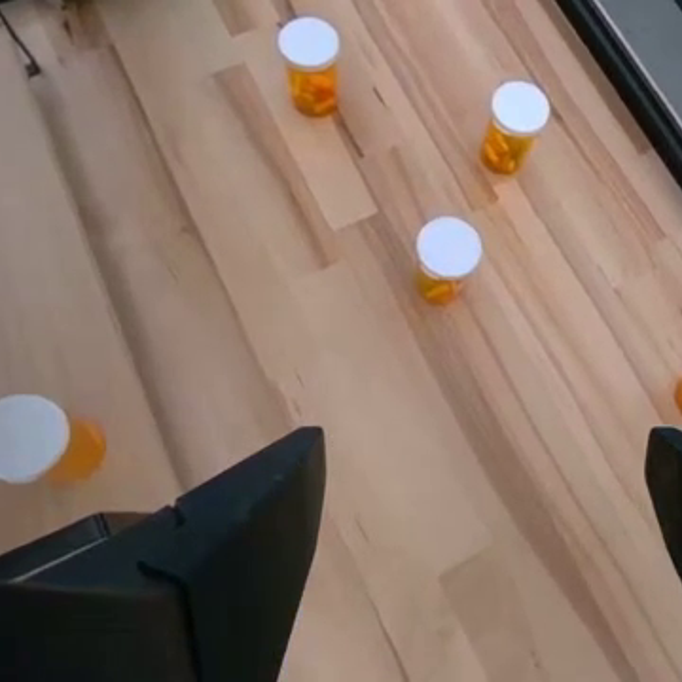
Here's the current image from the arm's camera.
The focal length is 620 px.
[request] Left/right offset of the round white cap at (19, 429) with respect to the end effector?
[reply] left 23.1 centimeters
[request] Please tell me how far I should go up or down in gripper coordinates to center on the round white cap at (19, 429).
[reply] down 9.9 centimeters
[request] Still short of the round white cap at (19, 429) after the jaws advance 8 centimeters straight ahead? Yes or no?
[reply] yes
